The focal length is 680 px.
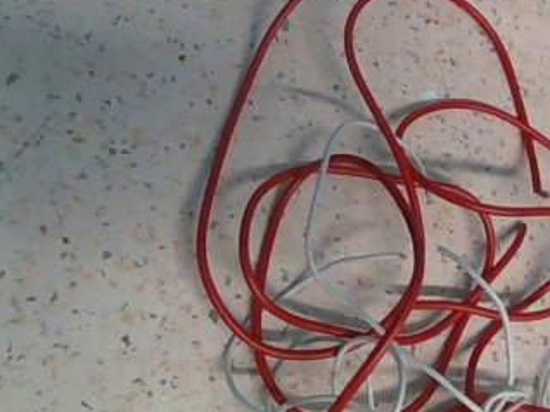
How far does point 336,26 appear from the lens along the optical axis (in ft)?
0.810

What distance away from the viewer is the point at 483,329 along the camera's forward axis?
0.825 ft

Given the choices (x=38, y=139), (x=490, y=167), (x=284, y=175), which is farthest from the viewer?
(x=490, y=167)

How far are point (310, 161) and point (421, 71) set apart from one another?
0.201 ft

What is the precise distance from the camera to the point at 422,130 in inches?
10.00

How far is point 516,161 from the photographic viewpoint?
26.7cm

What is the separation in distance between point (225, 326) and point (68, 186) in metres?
0.066

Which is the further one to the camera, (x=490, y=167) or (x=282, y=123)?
(x=490, y=167)

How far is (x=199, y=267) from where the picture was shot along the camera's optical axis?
0.698 feet

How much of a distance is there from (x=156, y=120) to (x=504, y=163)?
138mm

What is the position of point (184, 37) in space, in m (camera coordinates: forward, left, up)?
(0.227, 0.031, 0.058)

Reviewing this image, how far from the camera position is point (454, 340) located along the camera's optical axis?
0.243 m

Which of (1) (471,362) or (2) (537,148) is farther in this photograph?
(2) (537,148)

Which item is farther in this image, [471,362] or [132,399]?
[471,362]

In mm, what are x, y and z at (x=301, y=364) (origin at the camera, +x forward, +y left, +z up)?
(227, -9, -51)

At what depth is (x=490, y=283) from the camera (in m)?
0.255

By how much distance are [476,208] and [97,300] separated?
0.421 feet

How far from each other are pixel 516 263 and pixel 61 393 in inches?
6.63

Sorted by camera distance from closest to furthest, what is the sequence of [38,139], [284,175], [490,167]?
[38,139] < [284,175] < [490,167]

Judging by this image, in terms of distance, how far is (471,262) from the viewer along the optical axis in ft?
0.832

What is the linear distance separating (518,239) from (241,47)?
0.126 m

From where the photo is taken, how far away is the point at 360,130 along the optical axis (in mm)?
245

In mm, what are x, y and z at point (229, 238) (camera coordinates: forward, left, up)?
(224, 15, -10)
